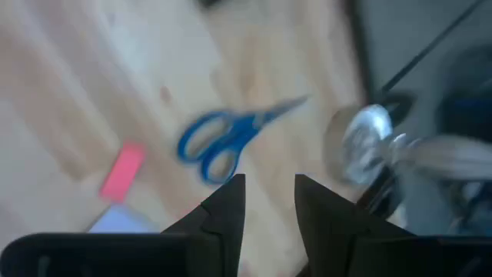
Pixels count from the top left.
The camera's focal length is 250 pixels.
To line up with the scissors located at (244, 125), should the gripper sidestep left or right? left
Someone wants to drag the small pink eraser located at (131, 158) to the scissors located at (244, 125). Do they drag it right or left in the picture? right
